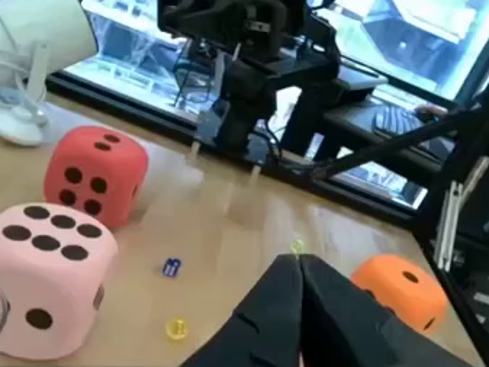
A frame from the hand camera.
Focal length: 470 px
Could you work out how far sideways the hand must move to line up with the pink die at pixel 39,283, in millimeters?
left by 141 mm

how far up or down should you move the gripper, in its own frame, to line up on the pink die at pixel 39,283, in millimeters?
down by 96 mm

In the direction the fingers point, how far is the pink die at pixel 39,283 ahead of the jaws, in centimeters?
15.8 cm

